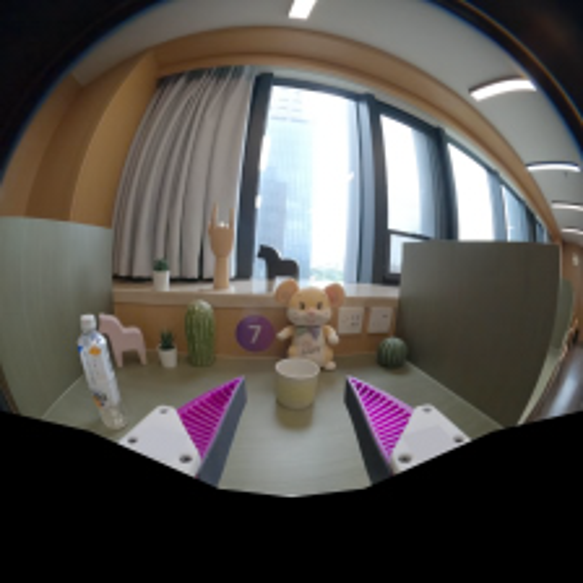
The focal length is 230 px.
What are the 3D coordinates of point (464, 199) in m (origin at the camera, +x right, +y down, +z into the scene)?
(1.528, -0.813, 1.445)

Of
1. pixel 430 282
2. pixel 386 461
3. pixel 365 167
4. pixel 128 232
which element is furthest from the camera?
pixel 365 167

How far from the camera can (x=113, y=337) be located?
0.472 m

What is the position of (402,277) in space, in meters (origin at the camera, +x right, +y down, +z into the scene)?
(0.381, -0.047, 0.727)

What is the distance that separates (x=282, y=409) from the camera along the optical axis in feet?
1.435

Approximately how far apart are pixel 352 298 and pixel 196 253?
63.9cm

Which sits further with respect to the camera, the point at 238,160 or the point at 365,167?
the point at 365,167

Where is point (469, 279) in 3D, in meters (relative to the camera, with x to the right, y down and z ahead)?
(0.441, -0.027, 0.436)

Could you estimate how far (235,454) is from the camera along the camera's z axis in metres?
0.295

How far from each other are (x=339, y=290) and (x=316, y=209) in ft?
2.749

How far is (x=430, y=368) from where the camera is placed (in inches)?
21.98

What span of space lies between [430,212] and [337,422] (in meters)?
1.638

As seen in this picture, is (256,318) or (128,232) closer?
(256,318)

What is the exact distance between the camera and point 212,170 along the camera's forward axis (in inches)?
34.68

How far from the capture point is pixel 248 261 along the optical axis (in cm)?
113.8

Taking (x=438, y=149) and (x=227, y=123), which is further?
(x=438, y=149)

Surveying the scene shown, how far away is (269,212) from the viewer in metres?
1.238

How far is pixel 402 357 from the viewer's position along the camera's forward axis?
2.042ft

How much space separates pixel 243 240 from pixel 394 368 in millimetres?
895

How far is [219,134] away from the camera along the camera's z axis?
86.4 cm

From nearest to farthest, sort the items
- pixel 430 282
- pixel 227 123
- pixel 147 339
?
pixel 430 282
pixel 147 339
pixel 227 123

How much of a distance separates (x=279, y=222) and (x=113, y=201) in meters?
0.951

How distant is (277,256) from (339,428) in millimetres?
535
